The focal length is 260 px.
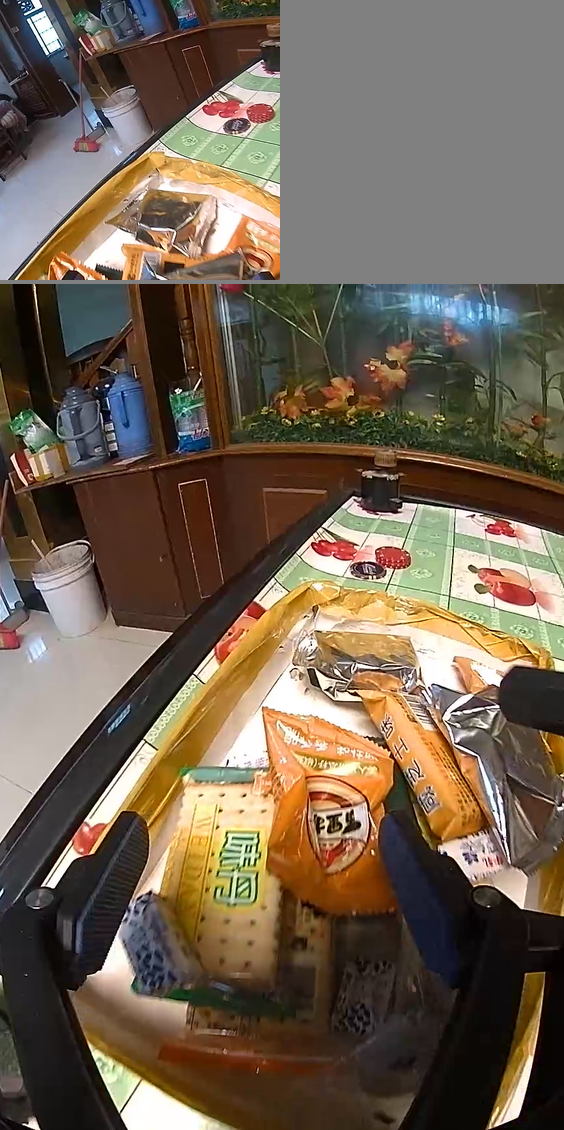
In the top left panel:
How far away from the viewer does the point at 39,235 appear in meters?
1.612

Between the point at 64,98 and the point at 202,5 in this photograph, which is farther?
the point at 64,98

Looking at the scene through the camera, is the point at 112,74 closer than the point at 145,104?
No

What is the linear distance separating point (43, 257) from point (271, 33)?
1.662 ft

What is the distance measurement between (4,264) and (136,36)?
5.879 feet

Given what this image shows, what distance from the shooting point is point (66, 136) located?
9.563ft

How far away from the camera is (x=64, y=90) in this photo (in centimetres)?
372.0

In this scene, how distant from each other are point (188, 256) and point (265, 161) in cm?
14.6

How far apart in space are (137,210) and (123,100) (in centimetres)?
171.0

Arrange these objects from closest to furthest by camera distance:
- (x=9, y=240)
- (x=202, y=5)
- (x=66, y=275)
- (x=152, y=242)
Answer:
1. (x=66, y=275)
2. (x=152, y=242)
3. (x=202, y=5)
4. (x=9, y=240)

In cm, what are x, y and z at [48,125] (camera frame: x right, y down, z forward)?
(-133.6, -26.3, 366.3)

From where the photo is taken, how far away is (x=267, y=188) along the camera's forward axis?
0.735ft

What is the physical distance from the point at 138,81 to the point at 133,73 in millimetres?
68

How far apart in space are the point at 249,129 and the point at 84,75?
83.35 inches

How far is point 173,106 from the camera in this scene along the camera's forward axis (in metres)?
1.603

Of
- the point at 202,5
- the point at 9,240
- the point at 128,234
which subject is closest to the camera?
the point at 128,234

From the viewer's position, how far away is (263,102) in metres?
0.360

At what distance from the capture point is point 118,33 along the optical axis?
1.572 m

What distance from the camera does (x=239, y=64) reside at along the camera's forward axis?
4.116 feet

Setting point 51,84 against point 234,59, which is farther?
point 51,84

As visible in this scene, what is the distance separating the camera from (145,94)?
5.636 feet

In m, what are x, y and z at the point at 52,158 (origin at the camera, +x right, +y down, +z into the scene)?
(-0.917, 0.159, 2.586)

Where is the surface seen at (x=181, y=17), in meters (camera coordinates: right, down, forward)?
(0.210, -0.704, 1.329)
